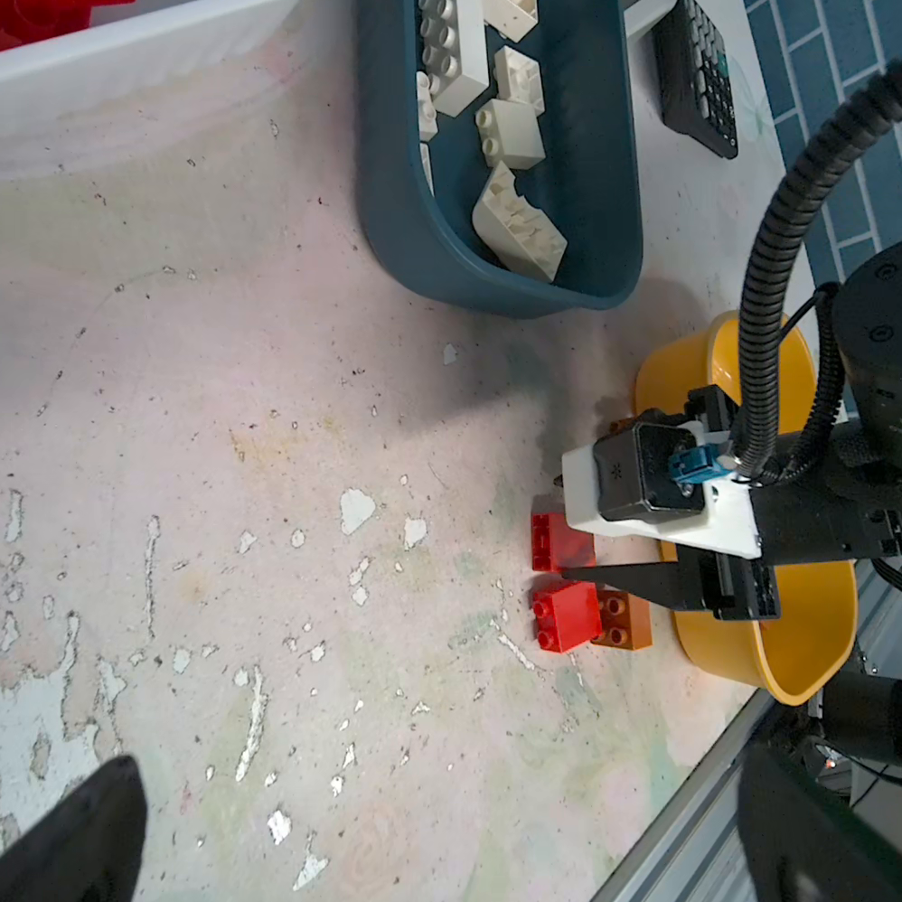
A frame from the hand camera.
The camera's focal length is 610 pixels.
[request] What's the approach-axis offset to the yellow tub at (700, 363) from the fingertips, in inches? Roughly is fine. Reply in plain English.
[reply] Looking down the gripper's axis, the fingertips are behind the yellow tub at (700, 363) by 12 in.
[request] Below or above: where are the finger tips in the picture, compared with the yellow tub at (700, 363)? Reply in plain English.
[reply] In the picture, the finger tips are below the yellow tub at (700, 363).
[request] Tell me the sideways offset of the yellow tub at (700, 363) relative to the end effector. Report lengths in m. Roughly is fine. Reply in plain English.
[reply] Measured sideways from the fingers, the position of the yellow tub at (700, 363) is 0.17 m to the right.
